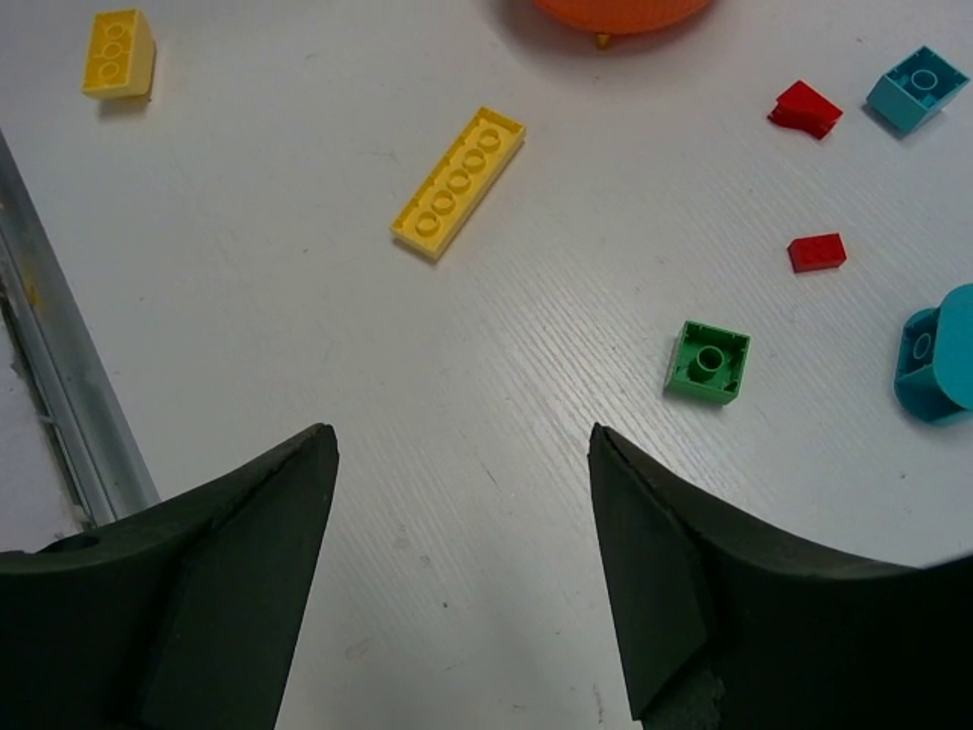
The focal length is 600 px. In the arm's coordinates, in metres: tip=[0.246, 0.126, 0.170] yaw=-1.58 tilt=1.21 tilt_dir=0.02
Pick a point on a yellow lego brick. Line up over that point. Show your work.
Yellow lego brick: pixel (437, 212)
Going straight down, the gripper lands at: (497, 507)
Error right in the image: about -0.036 m
Error up in the image: about 0.164 m
Image right, in the arm's axes = (cos(yaw), sin(yaw)) = (cos(-1.58), sin(-1.58)) = (-0.009, -1.000)
Image up, in the arm's axes = (-sin(yaw), cos(yaw)) = (1.000, -0.009)
Move = error right * image right + error up * image up = -0.036 * (-0.009, -1.000) + 0.164 * (1.000, -0.009) = (0.164, 0.035) m
New position = tip + move = (0.246, 0.126) + (0.164, 0.035) = (0.410, 0.161) m
Distance to move = sqrt(0.164^2 + 0.035^2) = 0.168 m
Lined up before the move (within 0.02 m)? 0.168 >= 0.02, so no
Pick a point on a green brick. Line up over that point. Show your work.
Green brick: pixel (710, 356)
Going straight down, the gripper lands at: (497, 507)
Error right in the image: about 0.106 m
Error up in the image: about 0.071 m
Image right, in the arm's axes = (cos(yaw), sin(yaw)) = (cos(-1.58), sin(-1.58)) = (-0.009, -1.000)
Image up, in the arm's axes = (-sin(yaw), cos(yaw)) = (1.000, -0.009)
Move = error right * image right + error up * image up = 0.106 * (-0.009, -1.000) + 0.071 * (1.000, -0.009) = (0.070, -0.107) m
New position = tip + move = (0.246, 0.126) + (0.070, -0.107) = (0.316, 0.019) m
Distance to move = sqrt(0.070^2 + (-0.107)^2) = 0.128 m
Lined up before the move (within 0.02 m)? 0.128 >= 0.02, so no
